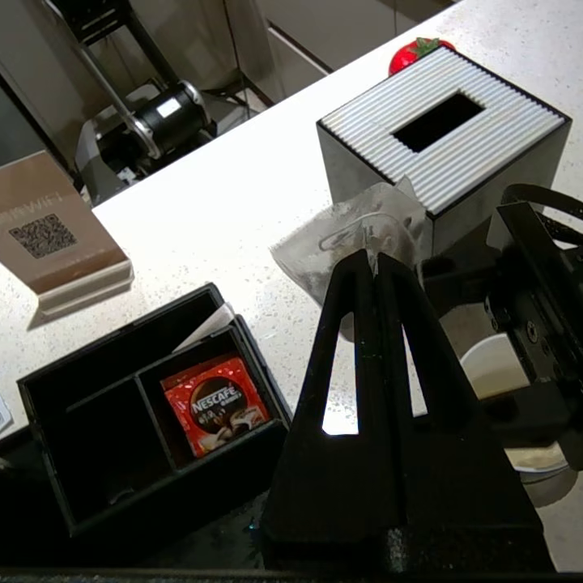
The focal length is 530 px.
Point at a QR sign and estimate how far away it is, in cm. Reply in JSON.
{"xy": [44, 236], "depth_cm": 48.4}
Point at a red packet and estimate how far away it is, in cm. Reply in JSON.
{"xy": [217, 406], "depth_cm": 40.7}
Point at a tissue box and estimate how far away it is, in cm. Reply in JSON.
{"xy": [444, 121], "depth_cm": 40.6}
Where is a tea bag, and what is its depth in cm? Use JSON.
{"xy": [350, 233], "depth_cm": 14.0}
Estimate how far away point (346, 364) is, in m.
0.457
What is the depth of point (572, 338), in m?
0.180
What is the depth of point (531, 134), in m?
0.365
